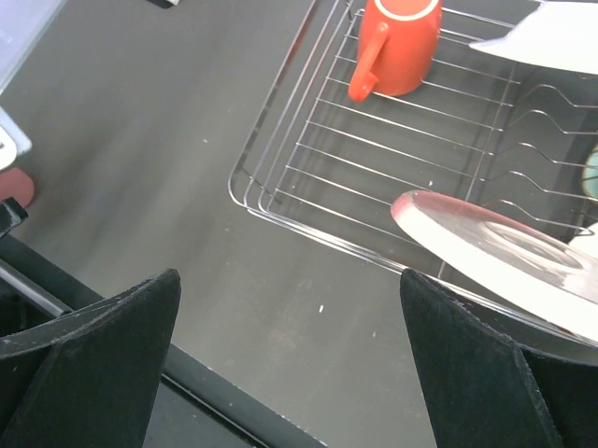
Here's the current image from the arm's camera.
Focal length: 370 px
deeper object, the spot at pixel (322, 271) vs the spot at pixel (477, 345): spot at pixel (322, 271)
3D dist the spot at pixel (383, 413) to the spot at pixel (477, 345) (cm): 32.9
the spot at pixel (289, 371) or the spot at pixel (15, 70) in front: spot at pixel (289, 371)
